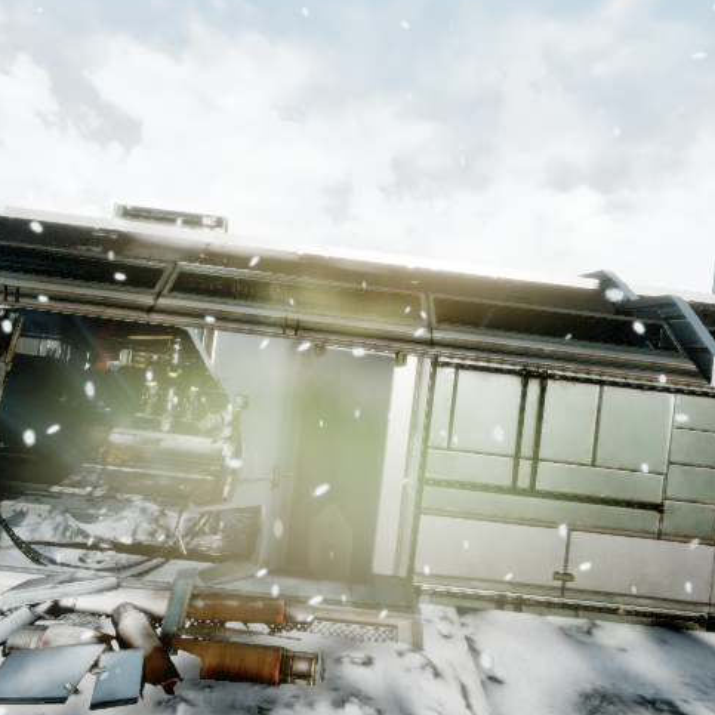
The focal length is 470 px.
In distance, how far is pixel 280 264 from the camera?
315 inches

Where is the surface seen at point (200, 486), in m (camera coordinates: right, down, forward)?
(-3.20, 2.60, 9.63)

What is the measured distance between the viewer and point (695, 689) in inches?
192

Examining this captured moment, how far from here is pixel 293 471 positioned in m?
5.66

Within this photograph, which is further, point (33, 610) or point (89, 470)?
point (89, 470)

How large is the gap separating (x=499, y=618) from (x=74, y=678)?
4.36 meters

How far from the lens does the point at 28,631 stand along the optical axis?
405 centimetres

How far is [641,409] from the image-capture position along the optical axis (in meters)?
5.88

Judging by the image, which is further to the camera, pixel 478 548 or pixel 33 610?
pixel 478 548

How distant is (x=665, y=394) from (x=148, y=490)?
8.55m

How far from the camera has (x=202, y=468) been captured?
10.8 metres

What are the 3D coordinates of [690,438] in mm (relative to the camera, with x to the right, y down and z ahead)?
(4022, 972, 5932)

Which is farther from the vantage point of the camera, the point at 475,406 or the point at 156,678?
the point at 475,406

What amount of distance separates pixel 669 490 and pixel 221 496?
17.4 feet

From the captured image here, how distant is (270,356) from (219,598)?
2.52 meters

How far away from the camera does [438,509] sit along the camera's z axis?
5754mm

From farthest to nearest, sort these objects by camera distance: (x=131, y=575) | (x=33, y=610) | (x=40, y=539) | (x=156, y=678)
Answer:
1. (x=40, y=539)
2. (x=131, y=575)
3. (x=33, y=610)
4. (x=156, y=678)

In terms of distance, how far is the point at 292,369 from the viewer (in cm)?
550

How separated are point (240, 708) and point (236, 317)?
3.98 metres

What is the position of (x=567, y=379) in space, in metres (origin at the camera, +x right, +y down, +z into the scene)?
(2.52, 0.26, 5.82)

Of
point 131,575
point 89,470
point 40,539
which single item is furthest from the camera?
point 89,470

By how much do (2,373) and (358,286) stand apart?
470 cm

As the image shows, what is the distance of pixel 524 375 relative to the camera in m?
5.78
